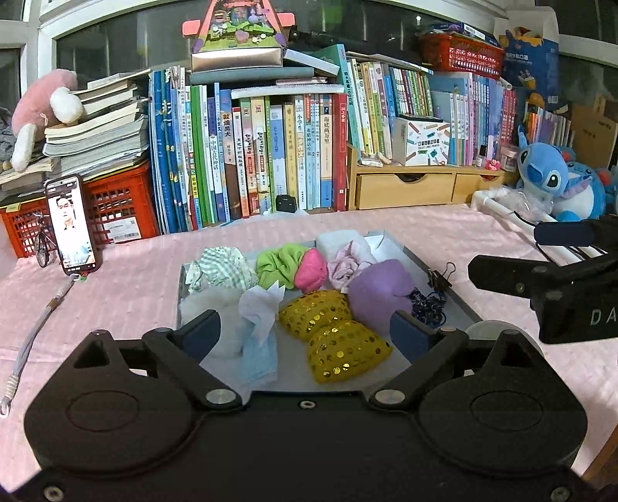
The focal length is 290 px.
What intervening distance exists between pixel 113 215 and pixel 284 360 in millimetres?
395

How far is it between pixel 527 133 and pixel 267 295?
75.9 centimetres

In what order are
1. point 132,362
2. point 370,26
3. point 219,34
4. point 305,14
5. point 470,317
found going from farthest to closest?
1. point 370,26
2. point 305,14
3. point 219,34
4. point 470,317
5. point 132,362

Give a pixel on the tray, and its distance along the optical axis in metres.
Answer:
(456, 301), 0.297 metres

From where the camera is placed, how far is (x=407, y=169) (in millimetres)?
549

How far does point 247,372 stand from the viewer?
0.775ft

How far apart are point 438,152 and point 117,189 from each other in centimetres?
62.9

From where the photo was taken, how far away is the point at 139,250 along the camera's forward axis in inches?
16.91

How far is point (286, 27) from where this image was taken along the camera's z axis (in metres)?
0.459

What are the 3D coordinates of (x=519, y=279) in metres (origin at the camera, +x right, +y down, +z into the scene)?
(0.108, 0.018, 0.117)

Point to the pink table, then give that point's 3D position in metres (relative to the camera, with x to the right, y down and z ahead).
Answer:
[128,294], at (-0.247, 0.070, 0.339)

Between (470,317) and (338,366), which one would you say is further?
(470,317)

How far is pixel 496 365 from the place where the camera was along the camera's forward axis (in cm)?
6.2

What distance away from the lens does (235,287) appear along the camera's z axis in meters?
0.311

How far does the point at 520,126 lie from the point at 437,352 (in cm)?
78.3

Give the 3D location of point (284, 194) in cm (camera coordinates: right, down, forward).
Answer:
(-4.5, -9.8, 56.9)

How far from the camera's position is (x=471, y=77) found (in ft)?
1.646

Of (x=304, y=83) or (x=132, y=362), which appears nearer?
(x=132, y=362)

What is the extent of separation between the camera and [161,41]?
1.754 feet
